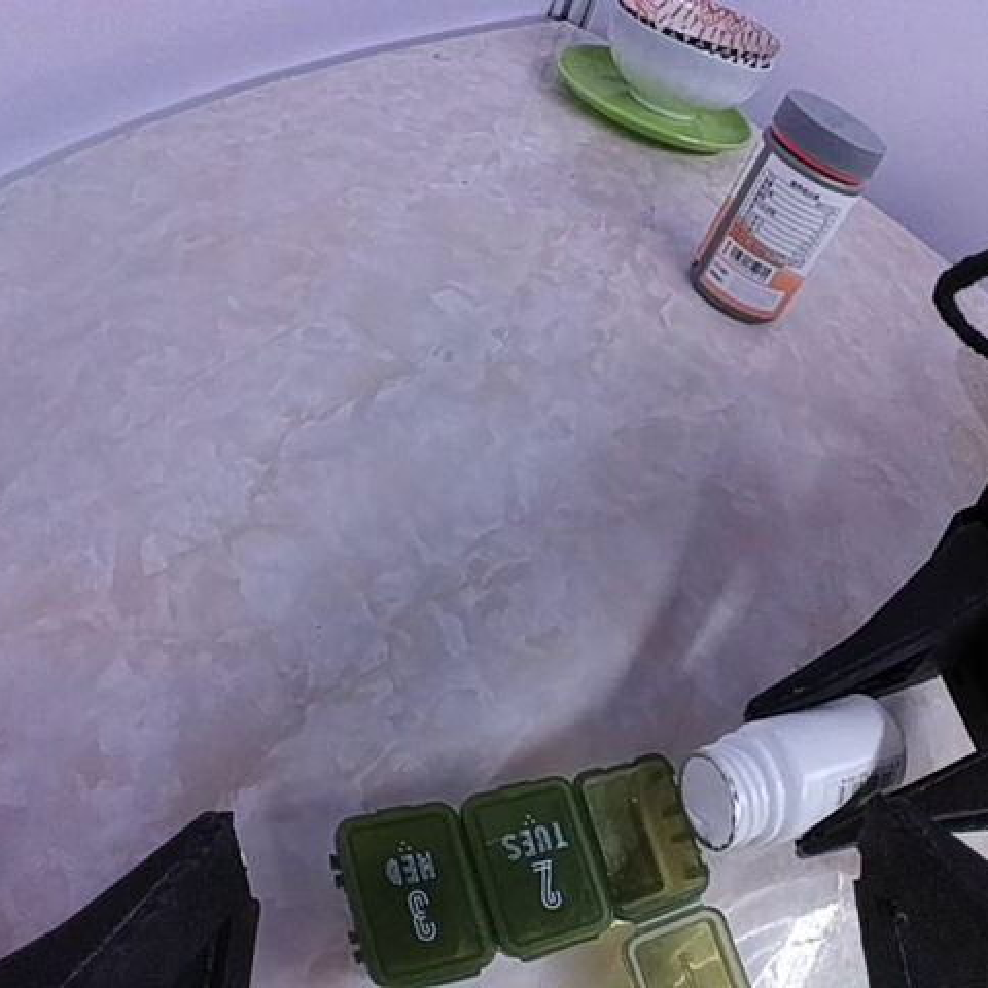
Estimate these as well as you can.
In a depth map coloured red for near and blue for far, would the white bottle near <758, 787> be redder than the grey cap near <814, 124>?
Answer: Yes.
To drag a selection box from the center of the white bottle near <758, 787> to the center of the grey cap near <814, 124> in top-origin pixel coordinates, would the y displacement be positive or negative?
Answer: Negative.
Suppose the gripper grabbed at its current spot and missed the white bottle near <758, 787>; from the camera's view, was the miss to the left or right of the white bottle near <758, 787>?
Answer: Left.
